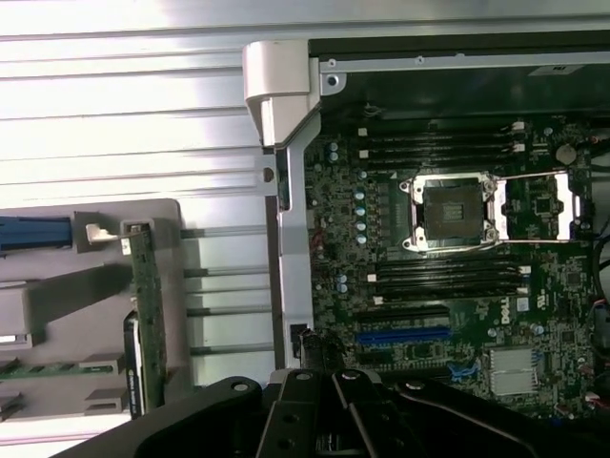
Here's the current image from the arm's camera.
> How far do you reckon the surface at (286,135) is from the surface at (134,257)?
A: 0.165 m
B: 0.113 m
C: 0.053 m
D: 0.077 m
A
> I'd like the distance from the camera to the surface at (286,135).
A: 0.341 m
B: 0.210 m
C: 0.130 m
B
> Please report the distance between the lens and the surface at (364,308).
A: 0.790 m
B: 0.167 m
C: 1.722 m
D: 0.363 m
D
